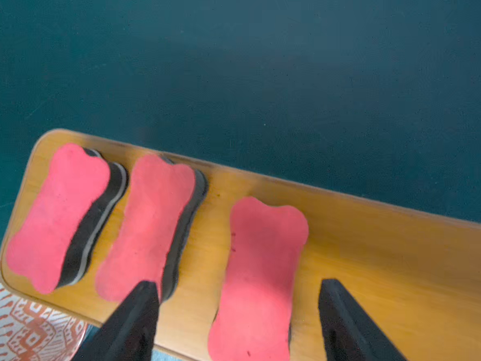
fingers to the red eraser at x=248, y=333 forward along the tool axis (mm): 12
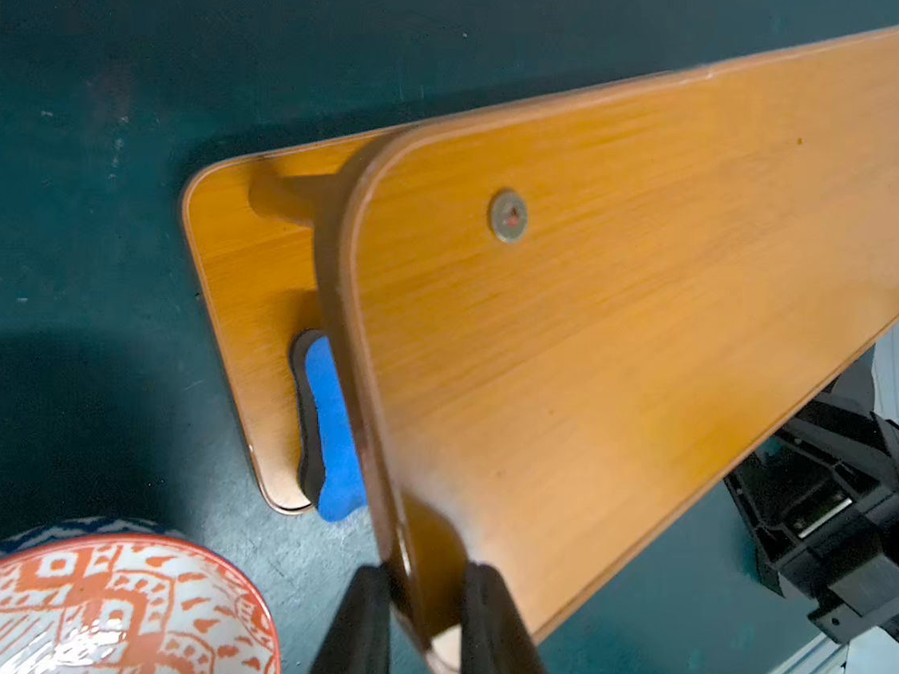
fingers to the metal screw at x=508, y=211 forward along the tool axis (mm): 28
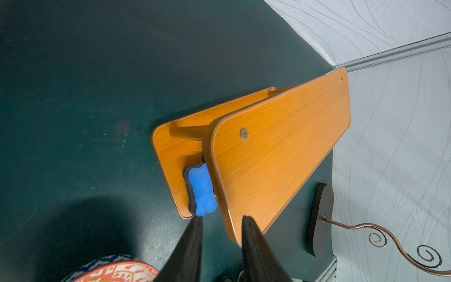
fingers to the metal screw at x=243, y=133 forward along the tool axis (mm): 30
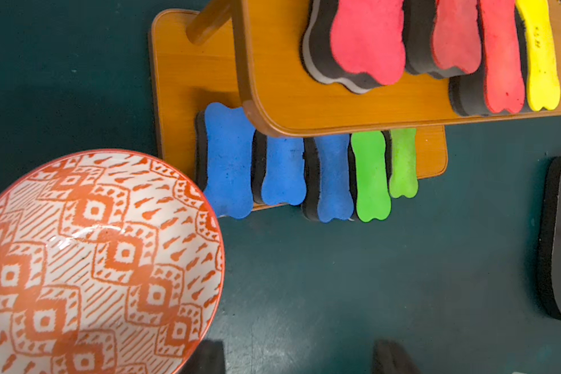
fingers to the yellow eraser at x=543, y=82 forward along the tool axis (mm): 140
